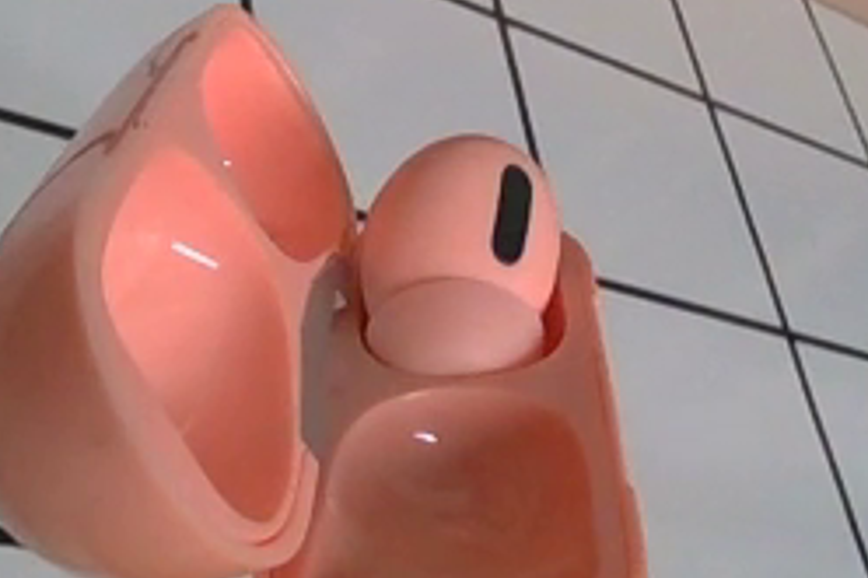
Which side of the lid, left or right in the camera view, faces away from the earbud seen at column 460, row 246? left
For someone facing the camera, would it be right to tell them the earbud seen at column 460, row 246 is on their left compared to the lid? yes
